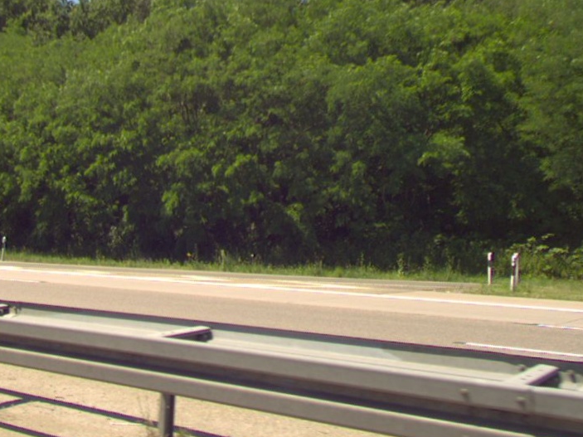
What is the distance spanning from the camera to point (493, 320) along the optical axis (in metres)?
15.2

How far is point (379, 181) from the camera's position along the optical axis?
40.2 m

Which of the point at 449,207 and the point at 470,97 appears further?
the point at 449,207

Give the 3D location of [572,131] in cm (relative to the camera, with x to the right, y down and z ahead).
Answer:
(1145, -356, 3728)

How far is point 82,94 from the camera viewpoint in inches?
1552

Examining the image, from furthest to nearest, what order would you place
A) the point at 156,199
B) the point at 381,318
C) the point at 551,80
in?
1. the point at 156,199
2. the point at 551,80
3. the point at 381,318

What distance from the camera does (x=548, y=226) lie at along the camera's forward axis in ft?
126

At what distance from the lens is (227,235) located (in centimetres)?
4177

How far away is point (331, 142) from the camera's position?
123 ft

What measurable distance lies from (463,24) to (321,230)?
12039 millimetres

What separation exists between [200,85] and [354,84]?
22.7 feet

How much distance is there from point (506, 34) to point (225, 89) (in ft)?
45.5

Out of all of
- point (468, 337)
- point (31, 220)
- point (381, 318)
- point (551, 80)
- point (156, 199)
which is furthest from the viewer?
point (31, 220)

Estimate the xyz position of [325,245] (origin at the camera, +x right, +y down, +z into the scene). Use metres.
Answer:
(1.55, 1.31, 42.42)

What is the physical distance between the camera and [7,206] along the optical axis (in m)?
44.3

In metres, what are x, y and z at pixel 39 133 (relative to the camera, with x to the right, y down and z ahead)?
(-13.44, -4.39, 42.72)

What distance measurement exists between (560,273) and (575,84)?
7.62m

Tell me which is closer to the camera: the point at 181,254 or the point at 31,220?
the point at 181,254

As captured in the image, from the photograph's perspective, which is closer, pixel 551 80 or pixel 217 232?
pixel 551 80

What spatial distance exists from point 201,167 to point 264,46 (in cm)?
613

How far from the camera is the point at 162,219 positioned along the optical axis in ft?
136

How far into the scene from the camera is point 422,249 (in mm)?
39188

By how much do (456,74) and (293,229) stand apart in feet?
32.3
